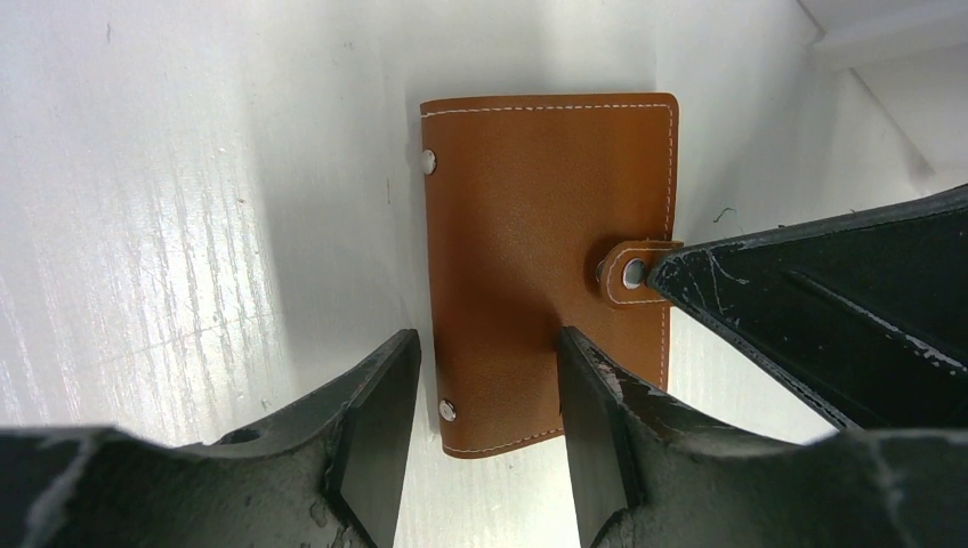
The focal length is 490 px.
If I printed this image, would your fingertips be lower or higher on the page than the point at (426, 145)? Lower.
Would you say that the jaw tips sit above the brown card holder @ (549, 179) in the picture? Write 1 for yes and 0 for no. 0.
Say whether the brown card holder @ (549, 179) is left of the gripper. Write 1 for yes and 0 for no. 0
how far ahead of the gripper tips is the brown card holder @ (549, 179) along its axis 1.2 inches.
